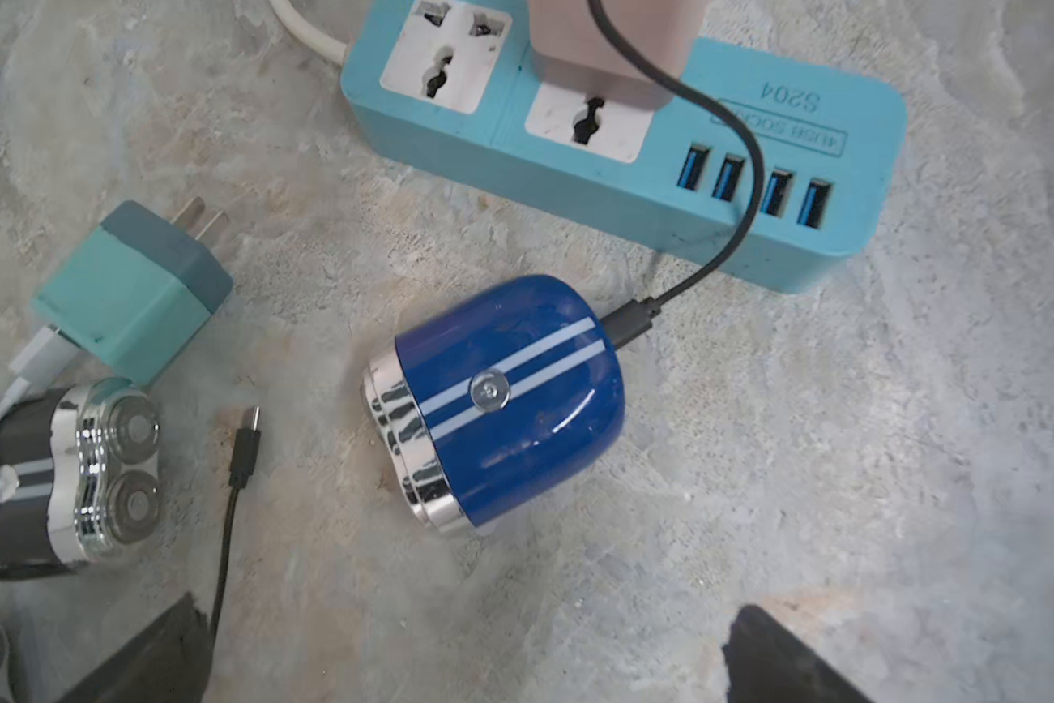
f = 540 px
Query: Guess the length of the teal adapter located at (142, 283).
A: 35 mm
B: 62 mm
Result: B
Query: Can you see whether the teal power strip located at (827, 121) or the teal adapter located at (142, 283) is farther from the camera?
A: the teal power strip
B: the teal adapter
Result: B
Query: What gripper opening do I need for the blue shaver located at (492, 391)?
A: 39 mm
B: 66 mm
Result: B
